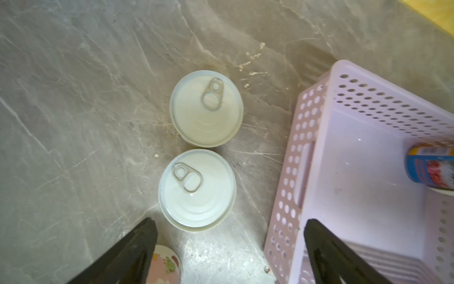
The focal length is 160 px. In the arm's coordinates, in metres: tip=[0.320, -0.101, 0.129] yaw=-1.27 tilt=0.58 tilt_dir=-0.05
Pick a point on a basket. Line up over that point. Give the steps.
Basket: pixel (360, 120)
Going straight down, the gripper lands at: (213, 196)
Gap right in the picture ≈ 0.264 m
Gap up in the picture ≈ 0.091 m
Picture right, in the arm's axes = (cos(yaw), sin(yaw)) = (cos(-1.27), sin(-1.27)) = (0.296, -0.955)
Picture up, in the arm's axes = (-sin(yaw), cos(yaw)) = (0.955, 0.296)
Move = gap right * picture right + gap up * picture up = 0.264 * (0.296, -0.955) + 0.091 * (0.955, 0.296) = (0.165, -0.225) m
Goal = tip + move = (0.320, -0.101) + (0.165, -0.225) = (0.485, -0.326) m
Length of the move = sqrt(0.165^2 + (-0.225)^2) = 0.279 m
Lined up already (within 0.02 m)? 0.279 >= 0.02, so no
